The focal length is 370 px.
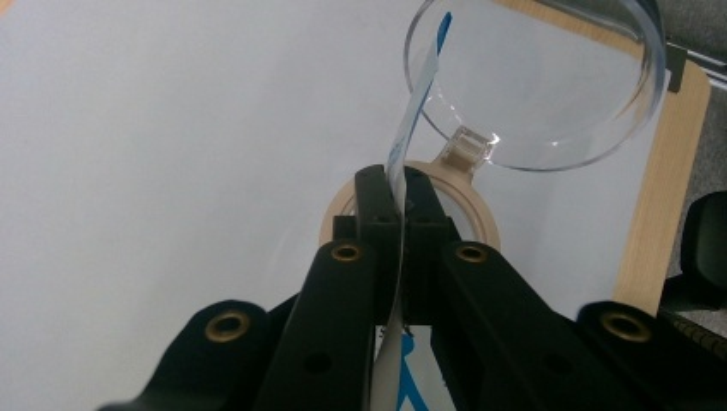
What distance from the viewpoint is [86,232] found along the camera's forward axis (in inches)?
9.90

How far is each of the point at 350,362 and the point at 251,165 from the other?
23.4cm

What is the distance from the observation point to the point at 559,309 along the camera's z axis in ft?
0.821

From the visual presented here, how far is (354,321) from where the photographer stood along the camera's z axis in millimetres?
61

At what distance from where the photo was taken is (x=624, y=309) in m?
0.065

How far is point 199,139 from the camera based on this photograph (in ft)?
0.889

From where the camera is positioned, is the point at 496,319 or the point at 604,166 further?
the point at 604,166

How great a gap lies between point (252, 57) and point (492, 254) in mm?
270

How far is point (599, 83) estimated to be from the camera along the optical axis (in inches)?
11.53

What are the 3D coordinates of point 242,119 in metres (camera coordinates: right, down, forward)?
(-0.090, -0.064, 0.276)

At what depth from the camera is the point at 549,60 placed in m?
0.297

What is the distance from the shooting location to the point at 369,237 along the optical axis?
0.091 m

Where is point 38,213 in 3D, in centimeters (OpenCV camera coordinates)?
(-22.4, 0.5, 25.4)

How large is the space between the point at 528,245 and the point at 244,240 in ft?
0.647

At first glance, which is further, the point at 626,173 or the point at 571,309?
the point at 626,173

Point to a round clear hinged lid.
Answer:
[530,84]

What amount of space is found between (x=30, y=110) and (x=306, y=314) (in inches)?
12.95

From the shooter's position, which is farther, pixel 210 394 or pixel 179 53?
pixel 179 53
